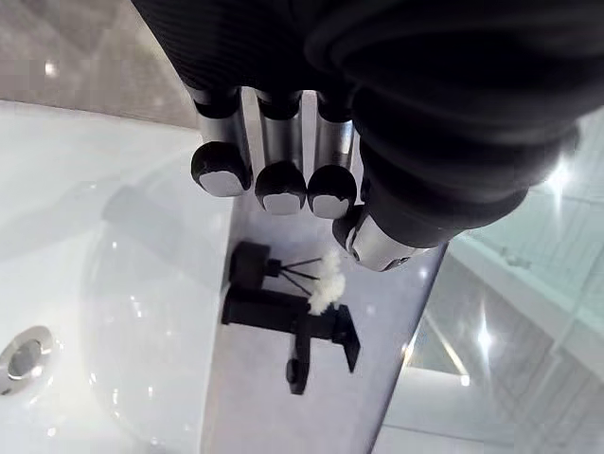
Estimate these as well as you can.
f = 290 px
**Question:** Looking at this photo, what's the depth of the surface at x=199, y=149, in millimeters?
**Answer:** 108 mm

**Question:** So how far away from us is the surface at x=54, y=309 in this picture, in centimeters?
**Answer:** 24.8 cm

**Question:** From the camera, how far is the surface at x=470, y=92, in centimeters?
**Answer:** 4.4 cm

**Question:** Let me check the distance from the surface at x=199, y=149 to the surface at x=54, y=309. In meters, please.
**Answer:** 0.244 m

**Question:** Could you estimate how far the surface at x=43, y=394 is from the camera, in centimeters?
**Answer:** 25.3 cm

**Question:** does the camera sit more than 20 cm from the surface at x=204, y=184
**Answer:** Nope

